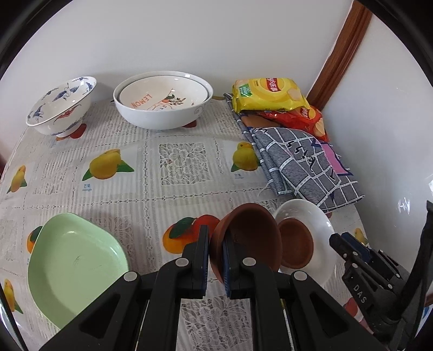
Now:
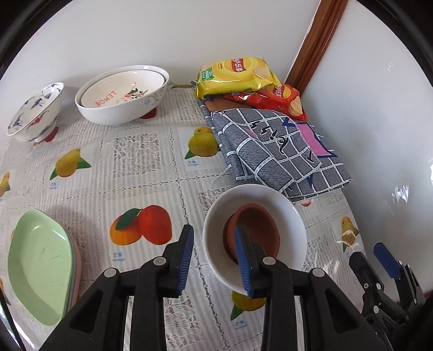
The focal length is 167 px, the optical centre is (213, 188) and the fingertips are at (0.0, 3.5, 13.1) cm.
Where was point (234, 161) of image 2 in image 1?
[277, 177]
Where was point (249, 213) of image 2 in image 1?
[289, 226]
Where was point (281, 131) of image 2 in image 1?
[310, 151]
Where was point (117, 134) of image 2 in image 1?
[162, 140]
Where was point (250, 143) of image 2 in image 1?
[292, 163]
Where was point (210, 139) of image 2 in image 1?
[251, 154]
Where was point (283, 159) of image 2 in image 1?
[313, 177]
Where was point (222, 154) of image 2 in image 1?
[263, 169]
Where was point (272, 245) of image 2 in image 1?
[304, 256]
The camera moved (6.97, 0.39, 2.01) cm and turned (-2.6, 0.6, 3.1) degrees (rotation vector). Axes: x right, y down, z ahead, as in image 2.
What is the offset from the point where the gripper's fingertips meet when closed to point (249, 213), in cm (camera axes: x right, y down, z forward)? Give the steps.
In image 1: (289, 226)
Lens distortion: too large to triangulate
Depth ≈ 17.9 cm
Right of the camera = (x − centre x) × depth ÷ focal length = (249 − 213) × 17.9 ÷ 167 = 3.9 cm
Down from the camera = (y − centre y) × depth ÷ focal length = (213 − 188) × 17.9 ÷ 167 = 2.7 cm
Offset = (right, down, depth) − fingertips = (3.9, 2.7, 17.9) − (0.0, 3.5, 13.1) = (3.9, -0.8, 4.8) cm
Between the fingers? no
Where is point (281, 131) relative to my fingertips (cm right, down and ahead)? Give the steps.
In image 1: (310, 151)
Lens distortion: too large to triangulate
Depth ≈ 28.3 cm
Right of the camera ≈ 12.7 cm
Down from the camera ≈ -10.7 cm
Offset = (right, down, depth) − fingertips = (12.7, -10.7, 28.3) − (0.0, 3.5, 13.1) = (12.7, -14.2, 15.2) cm
Between the fingers? no
